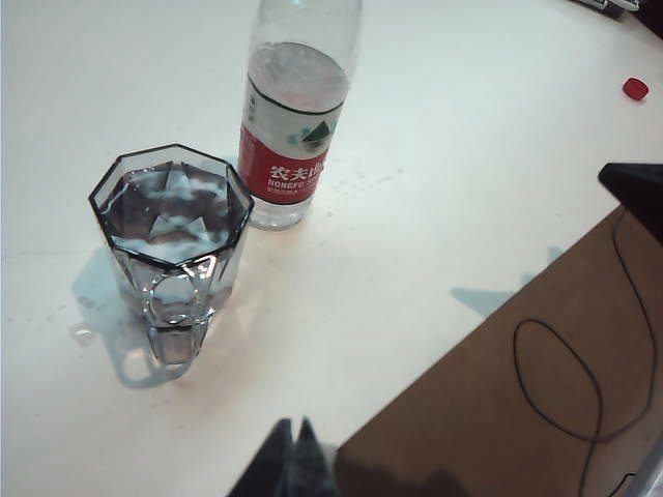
(1) What about the mug, within 0.4 m of the jaw tips? Return a boolean.
Solution: true
